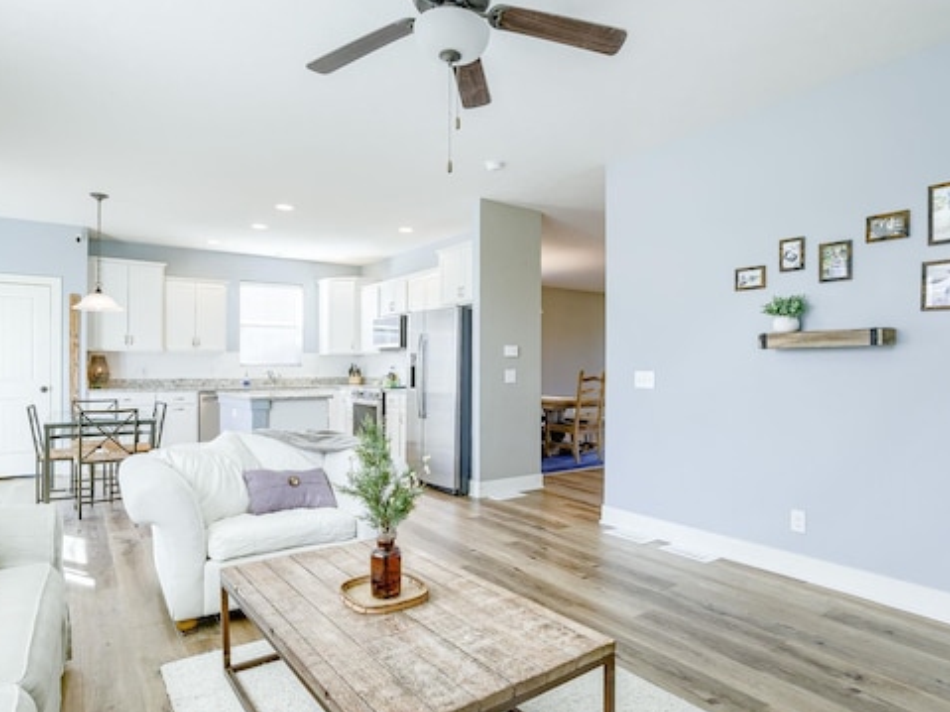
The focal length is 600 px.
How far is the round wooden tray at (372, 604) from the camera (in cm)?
191.3
